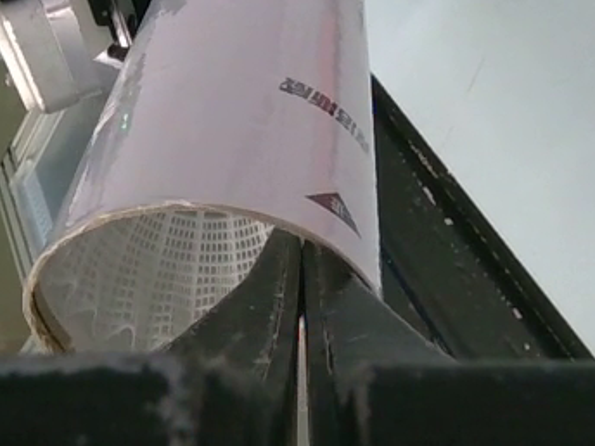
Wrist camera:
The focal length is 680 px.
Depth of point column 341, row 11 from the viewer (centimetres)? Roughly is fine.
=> 17 cm
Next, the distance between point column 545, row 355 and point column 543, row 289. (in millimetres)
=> 40 mm
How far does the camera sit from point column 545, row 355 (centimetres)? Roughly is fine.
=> 42 cm
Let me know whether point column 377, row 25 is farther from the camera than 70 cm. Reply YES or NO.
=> NO
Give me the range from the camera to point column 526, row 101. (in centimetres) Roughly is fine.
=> 43 cm
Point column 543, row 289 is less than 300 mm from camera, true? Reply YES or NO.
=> NO
